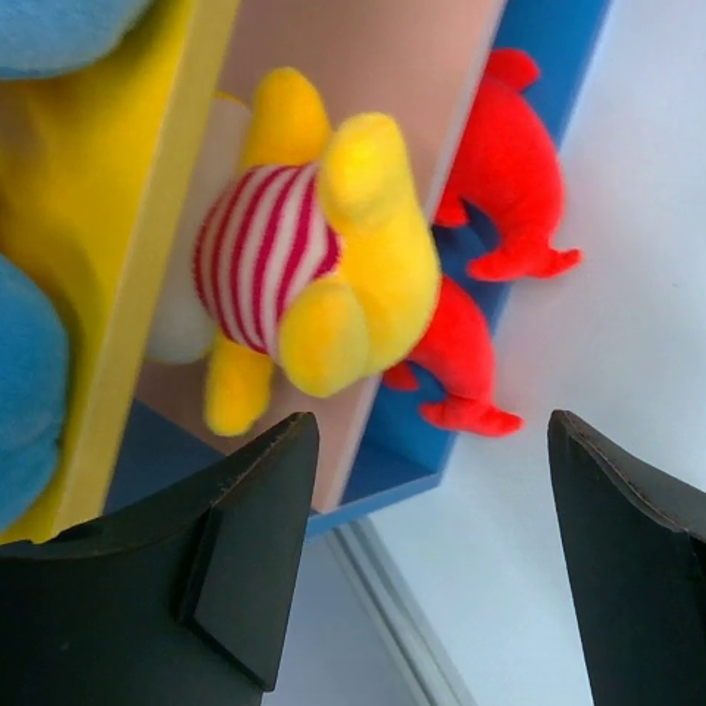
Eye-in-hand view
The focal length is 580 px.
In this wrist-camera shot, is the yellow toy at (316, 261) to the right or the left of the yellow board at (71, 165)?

right

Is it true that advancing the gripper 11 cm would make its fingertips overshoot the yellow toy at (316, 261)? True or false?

true

